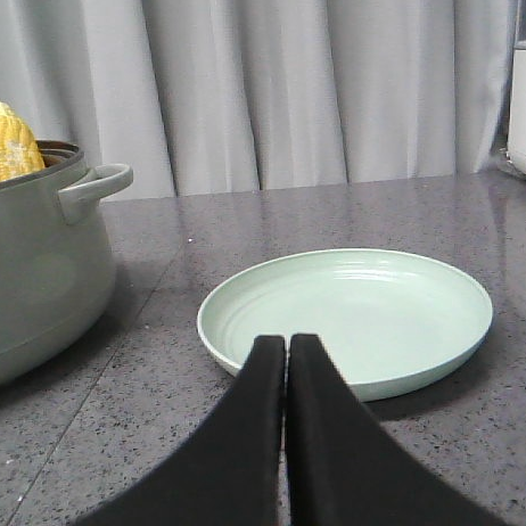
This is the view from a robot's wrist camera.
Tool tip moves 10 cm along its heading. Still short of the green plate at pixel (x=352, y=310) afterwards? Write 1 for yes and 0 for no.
1
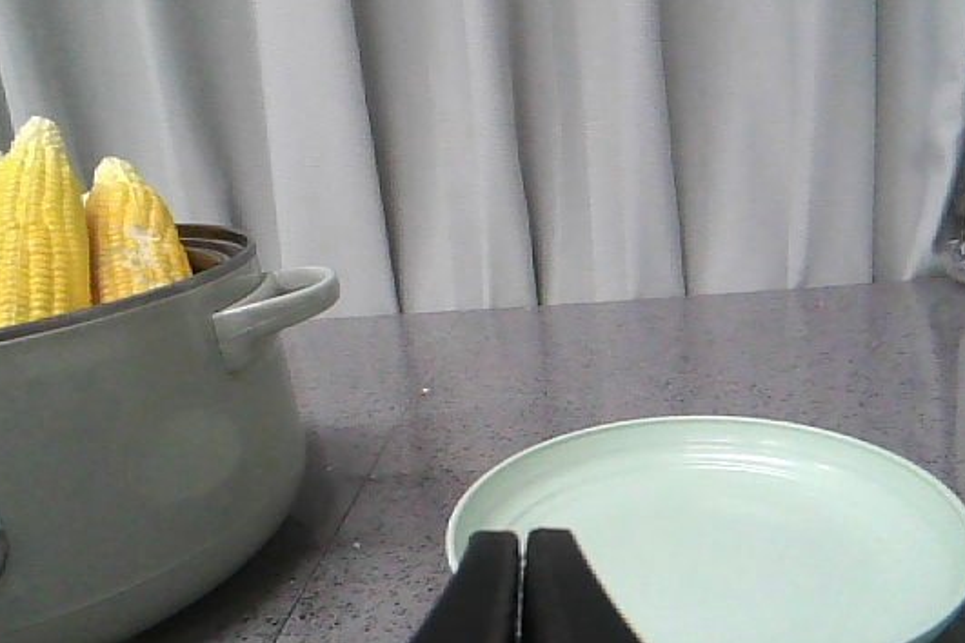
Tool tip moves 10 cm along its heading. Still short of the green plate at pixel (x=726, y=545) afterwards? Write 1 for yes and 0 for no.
1
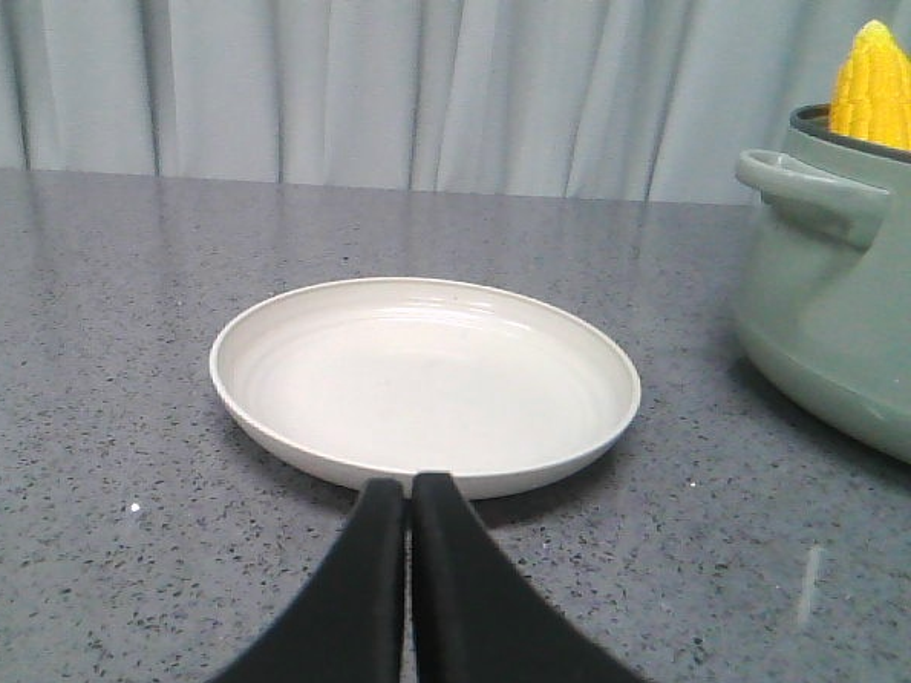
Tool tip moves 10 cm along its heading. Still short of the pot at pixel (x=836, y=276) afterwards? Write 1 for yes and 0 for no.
1
